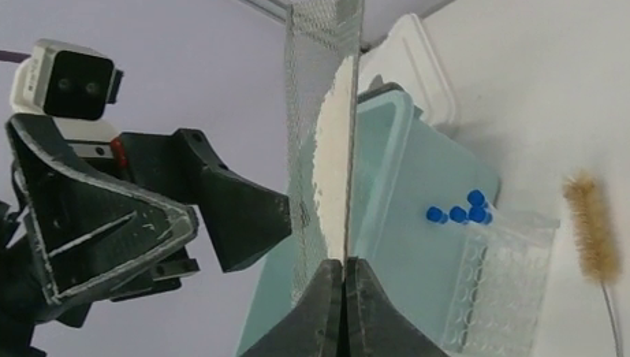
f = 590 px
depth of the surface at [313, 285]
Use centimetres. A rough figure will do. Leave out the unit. 12
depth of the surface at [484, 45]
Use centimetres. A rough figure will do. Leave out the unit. 69
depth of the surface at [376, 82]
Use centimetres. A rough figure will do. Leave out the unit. 88
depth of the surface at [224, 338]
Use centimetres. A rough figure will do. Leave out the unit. 90
